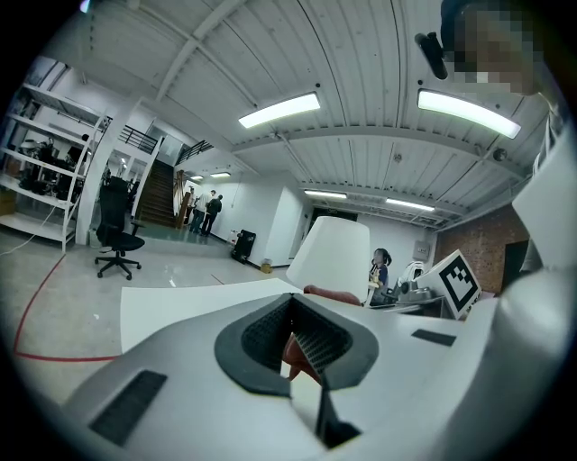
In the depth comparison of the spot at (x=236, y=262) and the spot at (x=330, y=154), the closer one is the spot at (x=330, y=154).
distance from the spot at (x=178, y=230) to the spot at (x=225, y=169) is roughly 2.58 metres
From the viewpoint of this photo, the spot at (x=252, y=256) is 3.56 metres away.
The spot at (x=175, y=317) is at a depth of 0.27 metres.
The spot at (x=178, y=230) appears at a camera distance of 3.56 metres.
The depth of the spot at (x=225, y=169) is 4.32 metres.
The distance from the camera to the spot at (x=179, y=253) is 2.54 metres.
